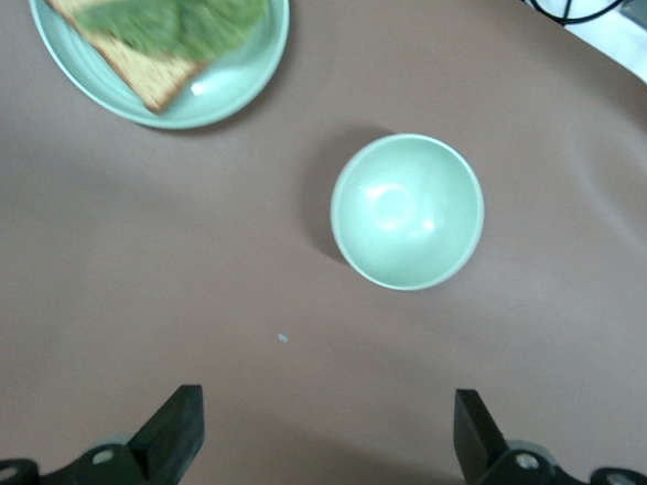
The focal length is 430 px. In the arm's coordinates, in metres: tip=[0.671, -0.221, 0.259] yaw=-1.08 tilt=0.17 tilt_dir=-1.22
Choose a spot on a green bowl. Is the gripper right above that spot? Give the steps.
Green bowl: pixel (408, 206)
Going straight down, the gripper lands at: (301, 285)
Error right in the image ≈ 0.105 m
Error up in the image ≈ 0.075 m
Image right, in the arm's axes = (cos(yaw), sin(yaw)) = (cos(-1.08), sin(-1.08)) = (0.471, -0.882)
Image up, in the arm's axes = (-sin(yaw), cos(yaw)) = (0.882, 0.471)
Move = error right × image right + error up × image up = 0.105 × (0.471, -0.882) + 0.075 × (0.882, 0.471) = (0.116, -0.057) m
Target = tip + move = (0.671, -0.221) + (0.116, -0.057) = (0.787, -0.278) m
Length of the move = √(0.116² + (-0.057)²) = 0.129 m
Lined up (within 0.02 m)? 0.129 ≥ 0.02, so no
